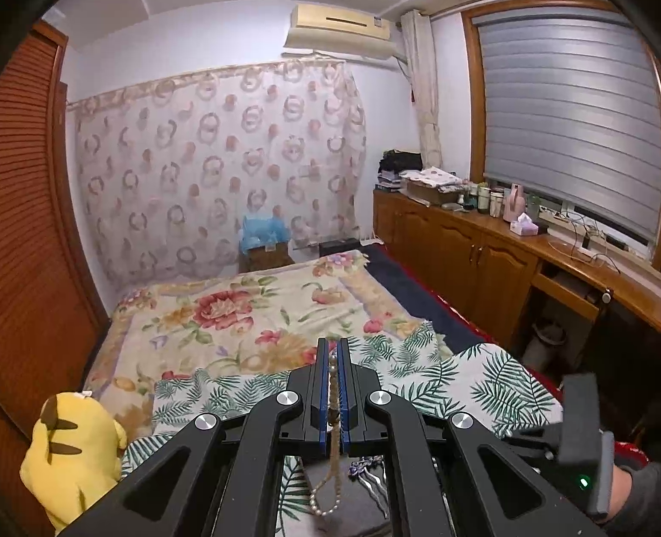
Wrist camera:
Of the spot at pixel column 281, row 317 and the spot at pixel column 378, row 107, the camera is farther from the spot at pixel column 378, row 107.
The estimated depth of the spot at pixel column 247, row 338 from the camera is 890 mm.
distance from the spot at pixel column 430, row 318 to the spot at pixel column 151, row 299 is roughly 1263 mm
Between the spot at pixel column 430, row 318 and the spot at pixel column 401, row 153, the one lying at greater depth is the spot at pixel column 401, row 153.
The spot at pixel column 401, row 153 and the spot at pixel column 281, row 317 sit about 1662 mm from each other.
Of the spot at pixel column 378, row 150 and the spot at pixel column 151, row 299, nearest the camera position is the spot at pixel column 151, row 299.
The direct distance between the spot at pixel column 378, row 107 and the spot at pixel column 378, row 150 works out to 394 mm.
